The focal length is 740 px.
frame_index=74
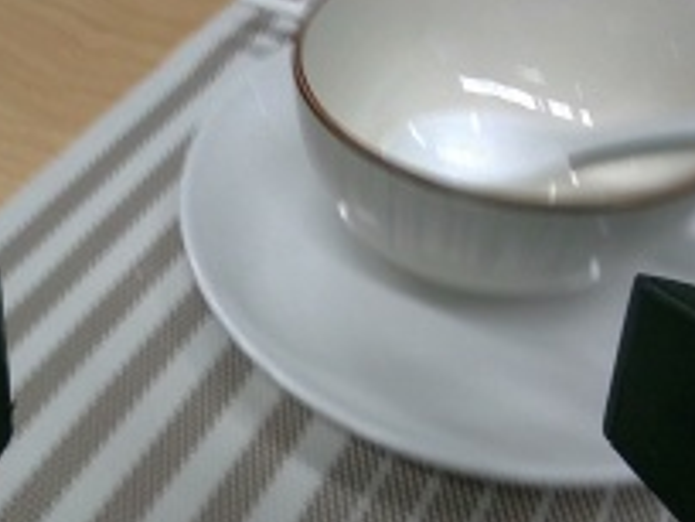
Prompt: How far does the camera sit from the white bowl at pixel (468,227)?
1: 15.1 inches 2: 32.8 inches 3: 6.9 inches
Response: 3

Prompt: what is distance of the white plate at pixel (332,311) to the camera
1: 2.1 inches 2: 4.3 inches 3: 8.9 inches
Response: 3

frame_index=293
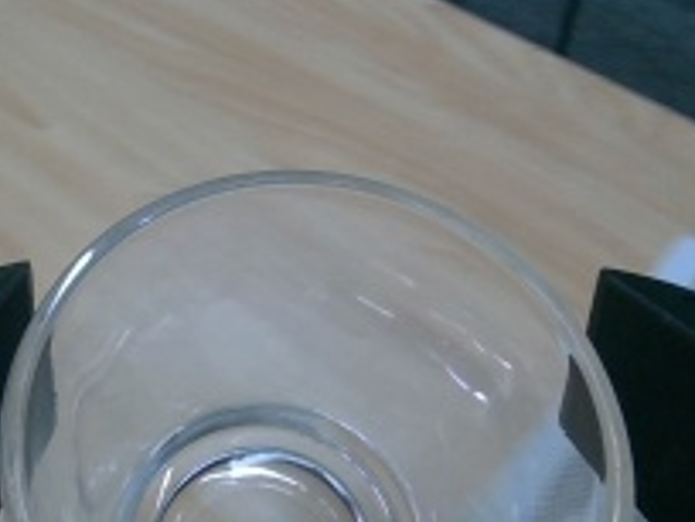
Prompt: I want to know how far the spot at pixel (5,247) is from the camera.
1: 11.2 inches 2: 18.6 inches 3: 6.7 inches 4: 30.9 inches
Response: 1

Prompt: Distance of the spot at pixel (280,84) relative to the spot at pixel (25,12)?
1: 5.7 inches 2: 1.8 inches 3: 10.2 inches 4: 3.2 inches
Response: 1

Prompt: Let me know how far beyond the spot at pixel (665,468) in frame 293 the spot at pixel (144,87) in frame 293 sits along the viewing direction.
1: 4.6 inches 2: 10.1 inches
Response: 2

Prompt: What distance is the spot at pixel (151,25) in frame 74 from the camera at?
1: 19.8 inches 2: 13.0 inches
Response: 2

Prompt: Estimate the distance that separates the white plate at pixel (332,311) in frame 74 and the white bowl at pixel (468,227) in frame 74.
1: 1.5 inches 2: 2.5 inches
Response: 2

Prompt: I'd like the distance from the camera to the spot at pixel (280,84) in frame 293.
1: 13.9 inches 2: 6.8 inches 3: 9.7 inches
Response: 1

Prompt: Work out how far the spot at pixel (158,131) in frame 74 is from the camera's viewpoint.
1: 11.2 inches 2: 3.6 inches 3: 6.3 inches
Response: 1

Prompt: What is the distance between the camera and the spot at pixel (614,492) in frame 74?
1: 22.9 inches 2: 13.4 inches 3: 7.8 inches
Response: 3

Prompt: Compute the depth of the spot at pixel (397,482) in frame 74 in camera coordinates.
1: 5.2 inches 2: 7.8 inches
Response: 2

